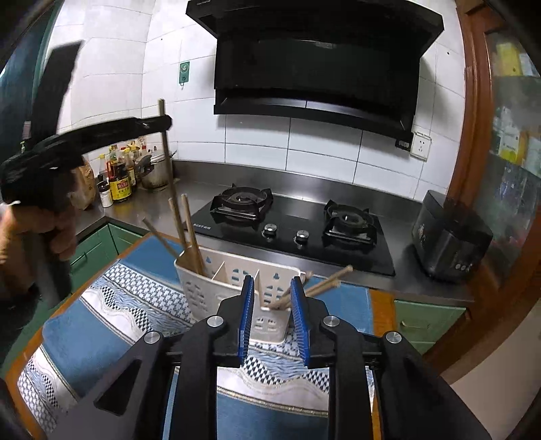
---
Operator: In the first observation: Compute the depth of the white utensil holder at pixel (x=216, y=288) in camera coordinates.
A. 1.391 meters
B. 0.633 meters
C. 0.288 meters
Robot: C. 0.288 meters
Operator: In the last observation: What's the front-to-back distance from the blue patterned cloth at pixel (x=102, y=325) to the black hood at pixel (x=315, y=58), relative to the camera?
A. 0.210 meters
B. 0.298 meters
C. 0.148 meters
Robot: B. 0.298 meters
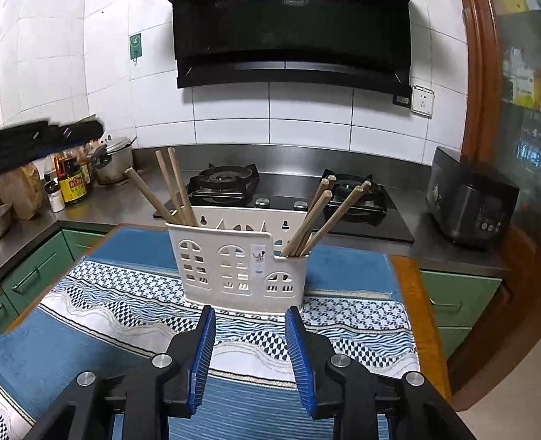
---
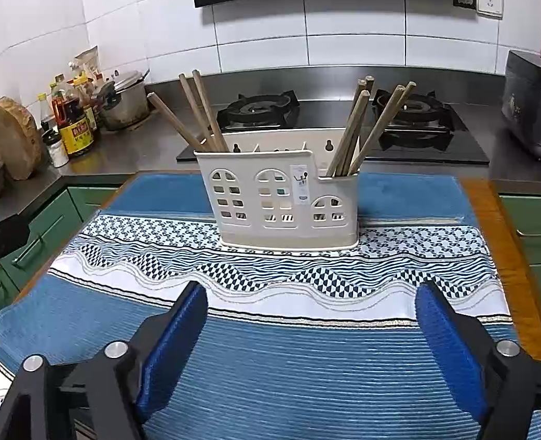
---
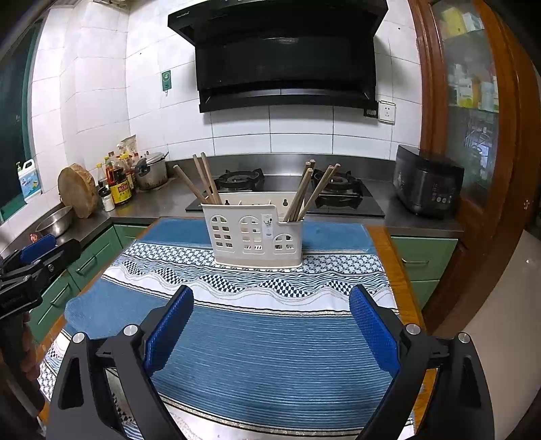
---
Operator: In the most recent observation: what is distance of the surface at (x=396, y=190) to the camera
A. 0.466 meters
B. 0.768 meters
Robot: B. 0.768 meters
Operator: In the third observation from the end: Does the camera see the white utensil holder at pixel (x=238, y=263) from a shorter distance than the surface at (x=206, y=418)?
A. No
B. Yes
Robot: A. No
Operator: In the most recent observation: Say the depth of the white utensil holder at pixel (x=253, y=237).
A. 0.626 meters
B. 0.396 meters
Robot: B. 0.396 meters
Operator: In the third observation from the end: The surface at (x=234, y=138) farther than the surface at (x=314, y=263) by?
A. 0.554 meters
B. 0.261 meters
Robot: A. 0.554 meters
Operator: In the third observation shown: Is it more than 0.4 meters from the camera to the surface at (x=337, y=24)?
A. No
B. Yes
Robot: B. Yes
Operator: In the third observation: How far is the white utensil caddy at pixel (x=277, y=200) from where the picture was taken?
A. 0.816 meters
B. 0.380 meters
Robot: B. 0.380 meters
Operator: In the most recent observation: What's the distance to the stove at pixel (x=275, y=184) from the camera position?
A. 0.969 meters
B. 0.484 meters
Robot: A. 0.969 meters
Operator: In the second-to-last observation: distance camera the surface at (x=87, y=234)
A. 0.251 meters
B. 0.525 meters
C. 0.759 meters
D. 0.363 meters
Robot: B. 0.525 meters
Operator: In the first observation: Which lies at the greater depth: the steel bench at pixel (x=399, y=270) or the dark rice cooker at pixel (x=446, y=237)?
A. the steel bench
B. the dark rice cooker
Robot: A. the steel bench
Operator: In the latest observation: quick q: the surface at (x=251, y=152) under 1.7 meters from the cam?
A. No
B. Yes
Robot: B. Yes
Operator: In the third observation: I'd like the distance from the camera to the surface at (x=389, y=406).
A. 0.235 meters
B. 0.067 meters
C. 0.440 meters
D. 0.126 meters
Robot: A. 0.235 meters
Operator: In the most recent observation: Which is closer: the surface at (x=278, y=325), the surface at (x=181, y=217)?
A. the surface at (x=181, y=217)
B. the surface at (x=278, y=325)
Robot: B. the surface at (x=278, y=325)
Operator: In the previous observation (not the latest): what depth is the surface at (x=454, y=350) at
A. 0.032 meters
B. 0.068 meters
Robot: B. 0.068 meters
